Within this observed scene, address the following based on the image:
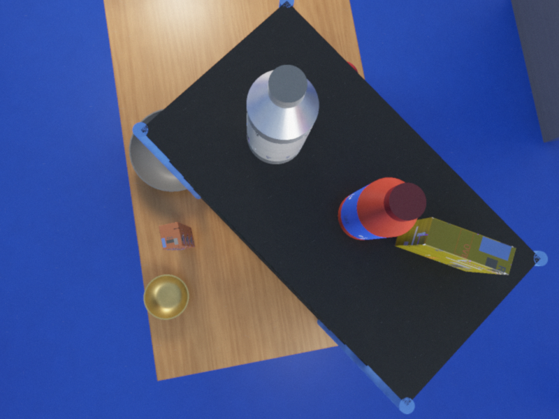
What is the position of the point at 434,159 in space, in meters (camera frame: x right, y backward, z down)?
(0.175, -0.476, -0.057)

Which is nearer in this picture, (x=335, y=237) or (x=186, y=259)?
(x=335, y=237)

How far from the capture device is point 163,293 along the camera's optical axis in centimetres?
95.5

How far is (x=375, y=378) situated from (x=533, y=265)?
0.231 meters

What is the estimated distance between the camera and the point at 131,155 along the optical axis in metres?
0.943

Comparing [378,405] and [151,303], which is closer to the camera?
[151,303]

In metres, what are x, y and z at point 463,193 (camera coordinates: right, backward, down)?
(0.208, -0.474, -0.019)

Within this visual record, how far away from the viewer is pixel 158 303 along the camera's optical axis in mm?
951

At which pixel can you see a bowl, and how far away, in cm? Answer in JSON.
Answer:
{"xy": [165, 297], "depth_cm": 95.5}

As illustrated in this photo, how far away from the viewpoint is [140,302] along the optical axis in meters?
1.756

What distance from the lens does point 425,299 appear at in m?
0.459

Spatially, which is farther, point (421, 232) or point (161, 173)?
point (161, 173)

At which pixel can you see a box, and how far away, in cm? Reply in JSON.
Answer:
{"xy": [176, 237], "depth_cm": 78.3}

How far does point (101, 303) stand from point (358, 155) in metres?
1.584

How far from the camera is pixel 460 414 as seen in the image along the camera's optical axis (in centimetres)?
180.8

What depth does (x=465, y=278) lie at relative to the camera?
0.465 metres

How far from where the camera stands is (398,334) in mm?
453

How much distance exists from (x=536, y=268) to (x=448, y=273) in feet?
5.729

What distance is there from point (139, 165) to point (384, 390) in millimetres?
712

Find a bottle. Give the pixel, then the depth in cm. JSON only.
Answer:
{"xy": [381, 209], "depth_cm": 34.7}
